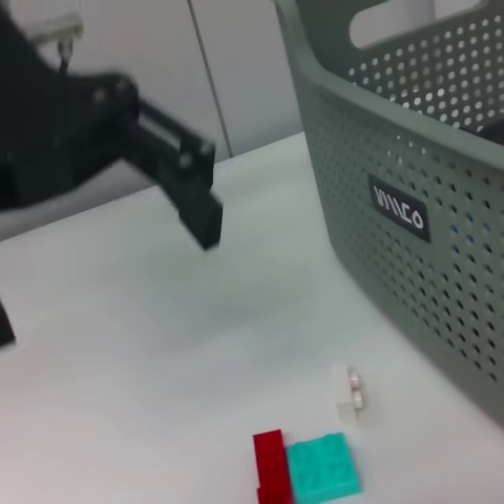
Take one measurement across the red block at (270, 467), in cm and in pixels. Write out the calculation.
True size ≈ 1.6 cm
Opposite edges: (256, 468), (286, 466)
Size in the image = √((286 - 256)² + (468 - 466)²) = 30 px
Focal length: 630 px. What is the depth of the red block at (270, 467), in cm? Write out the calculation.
Depth = focal length · true size / size in the image = 630 · 1.6 / 30 = 33.6 cm
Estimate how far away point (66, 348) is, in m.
0.475
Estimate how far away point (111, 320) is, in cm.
49.0
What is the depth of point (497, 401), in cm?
30.8
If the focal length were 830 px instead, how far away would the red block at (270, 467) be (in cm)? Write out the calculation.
Depth = focal length · true size / size in the image = 830 · 1.6 / 30 = 44.3 cm
